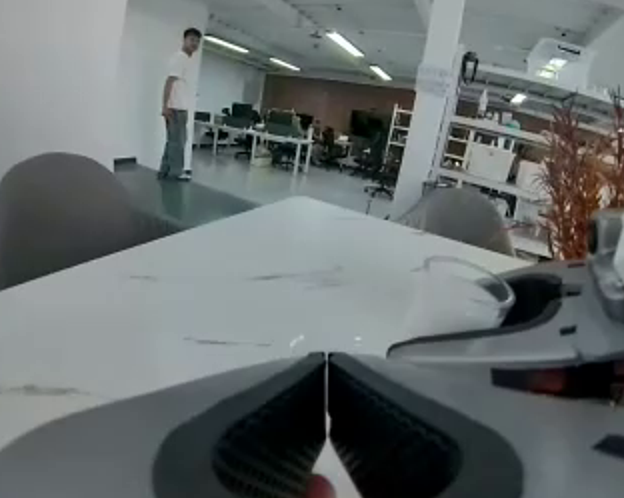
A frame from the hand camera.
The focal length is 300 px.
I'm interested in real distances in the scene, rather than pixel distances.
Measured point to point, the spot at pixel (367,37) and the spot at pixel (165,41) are 3.12 m apart.
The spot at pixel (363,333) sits 0.30 m from the camera.
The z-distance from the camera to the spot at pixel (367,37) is 4.10 m.
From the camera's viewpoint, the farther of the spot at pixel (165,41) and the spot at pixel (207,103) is the spot at pixel (207,103).
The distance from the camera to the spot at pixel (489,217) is 0.88 m.
